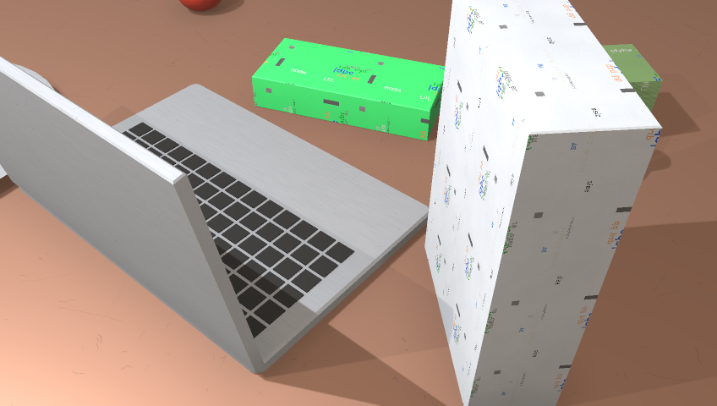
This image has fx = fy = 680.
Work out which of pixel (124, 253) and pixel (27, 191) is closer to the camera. pixel (124, 253)
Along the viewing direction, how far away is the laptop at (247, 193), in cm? about 57.3 centimetres
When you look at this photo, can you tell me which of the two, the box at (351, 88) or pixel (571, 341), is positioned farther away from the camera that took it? the box at (351, 88)
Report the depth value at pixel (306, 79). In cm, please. about 66.5 centimetres
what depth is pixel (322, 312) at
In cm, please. about 48.4 centimetres
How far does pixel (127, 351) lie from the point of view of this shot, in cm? about 46.7 centimetres
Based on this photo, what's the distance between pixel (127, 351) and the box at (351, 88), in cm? about 32.1 centimetres
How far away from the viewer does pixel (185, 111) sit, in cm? about 66.2 centimetres
